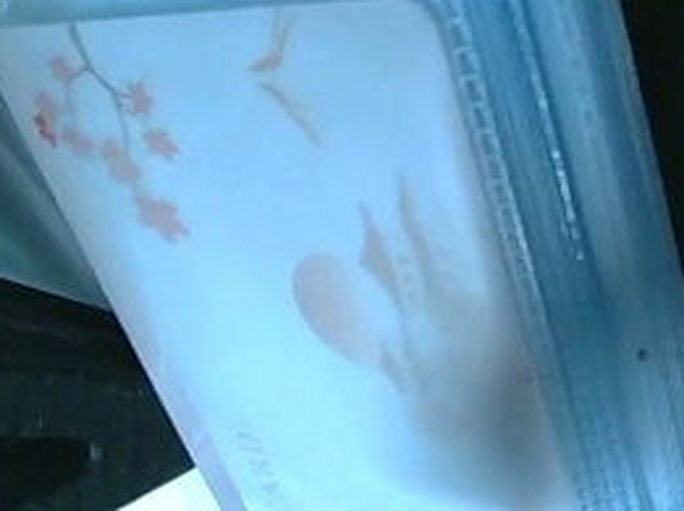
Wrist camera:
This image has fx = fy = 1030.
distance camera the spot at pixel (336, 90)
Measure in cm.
8.0 cm
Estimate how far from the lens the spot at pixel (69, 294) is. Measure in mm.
136 mm
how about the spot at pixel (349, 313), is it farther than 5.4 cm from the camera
yes
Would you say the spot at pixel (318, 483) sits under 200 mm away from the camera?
yes
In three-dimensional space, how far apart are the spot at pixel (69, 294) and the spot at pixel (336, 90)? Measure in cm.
6.7 cm
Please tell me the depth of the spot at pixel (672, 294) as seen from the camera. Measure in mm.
81 mm
